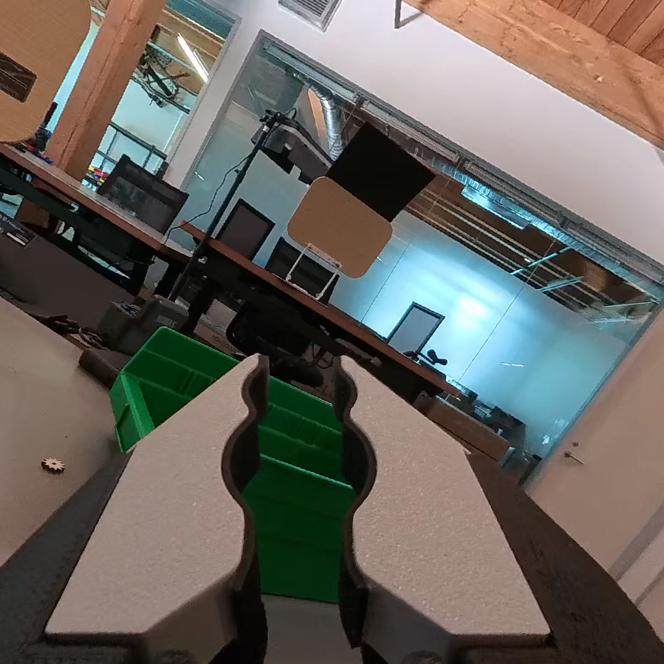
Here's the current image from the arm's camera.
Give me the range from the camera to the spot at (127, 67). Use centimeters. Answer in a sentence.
The z-distance from the camera to the spot at (127, 67) is 292.1cm.
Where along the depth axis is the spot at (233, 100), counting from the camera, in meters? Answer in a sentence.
Seen from the camera, the spot at (233, 100) lies at a depth of 4.190m.
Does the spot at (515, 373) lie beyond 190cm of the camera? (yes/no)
yes
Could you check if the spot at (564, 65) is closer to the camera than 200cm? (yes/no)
no
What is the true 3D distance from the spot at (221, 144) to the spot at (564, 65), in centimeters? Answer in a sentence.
Taking depth into account, the spot at (221, 144) and the spot at (564, 65) are 259.2cm apart.
